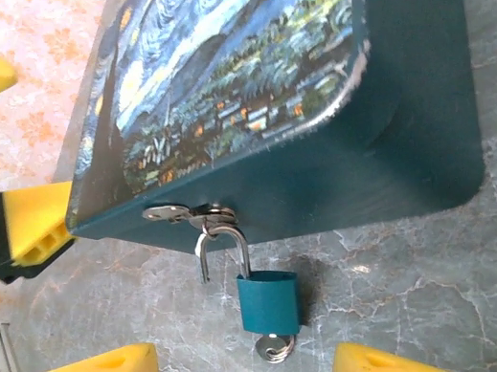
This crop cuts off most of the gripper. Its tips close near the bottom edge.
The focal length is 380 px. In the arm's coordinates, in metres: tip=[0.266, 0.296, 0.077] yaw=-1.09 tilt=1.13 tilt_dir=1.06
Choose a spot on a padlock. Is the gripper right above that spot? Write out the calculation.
Padlock: at (266, 292)
Where the gripper would land: (377, 364)
Error right in the image ~ -0.029 m
Error up in the image ~ 0.028 m
Image right, in the arm's axes = (cos(yaw), sin(yaw)) = (cos(-1.09), sin(-1.09)) = (0.462, -0.887)
Image up, in the arm's axes = (-sin(yaw), cos(yaw)) = (0.887, 0.462)
Move = error right * image right + error up * image up = -0.029 * (0.462, -0.887) + 0.028 * (0.887, 0.462) = (0.011, 0.039) m
Target = tip + move = (0.266, 0.296) + (0.011, 0.039) = (0.277, 0.335) m
Length of the move = sqrt(0.011**2 + 0.039**2) = 0.041 m
Lined up (within 0.02 m)? 0.041 >= 0.02, so no
